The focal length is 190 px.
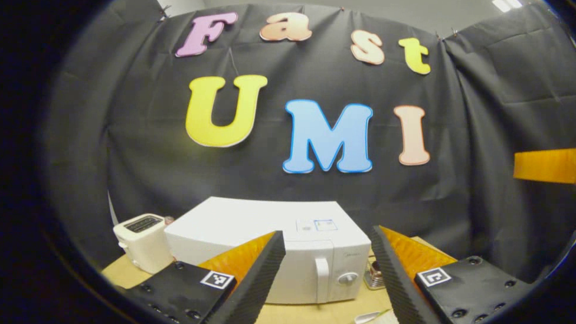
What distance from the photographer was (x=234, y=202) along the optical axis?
54.9 cm

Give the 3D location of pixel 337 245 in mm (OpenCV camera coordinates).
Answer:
(85, 180, 313)

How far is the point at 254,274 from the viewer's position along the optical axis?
0.303 feet

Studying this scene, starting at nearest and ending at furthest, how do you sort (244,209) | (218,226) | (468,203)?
1. (218,226)
2. (244,209)
3. (468,203)

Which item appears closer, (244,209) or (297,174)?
(244,209)

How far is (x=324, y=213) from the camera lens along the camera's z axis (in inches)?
18.21

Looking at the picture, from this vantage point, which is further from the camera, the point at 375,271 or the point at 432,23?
the point at 432,23

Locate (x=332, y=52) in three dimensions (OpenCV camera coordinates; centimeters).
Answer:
(17.9, -56.0, 69.8)

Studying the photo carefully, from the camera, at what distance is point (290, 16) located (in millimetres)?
688

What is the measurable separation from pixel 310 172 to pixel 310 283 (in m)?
0.459

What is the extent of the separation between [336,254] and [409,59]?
3.480ft

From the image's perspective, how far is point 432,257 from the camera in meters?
0.078

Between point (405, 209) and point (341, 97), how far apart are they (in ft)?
2.062

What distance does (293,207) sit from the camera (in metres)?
0.520

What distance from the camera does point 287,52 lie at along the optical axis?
69.5 cm

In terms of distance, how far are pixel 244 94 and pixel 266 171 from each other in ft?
1.146

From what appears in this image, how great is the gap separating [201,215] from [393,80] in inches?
37.90

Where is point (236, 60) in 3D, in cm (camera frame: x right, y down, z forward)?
(-24.6, -48.6, 69.4)

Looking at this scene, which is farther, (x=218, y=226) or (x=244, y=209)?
(x=244, y=209)

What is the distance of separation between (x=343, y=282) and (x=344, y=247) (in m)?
0.122

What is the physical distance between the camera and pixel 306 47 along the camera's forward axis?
69.5 cm

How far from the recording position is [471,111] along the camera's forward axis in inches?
23.19

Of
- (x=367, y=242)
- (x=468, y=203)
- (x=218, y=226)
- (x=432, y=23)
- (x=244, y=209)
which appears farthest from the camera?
(x=432, y=23)
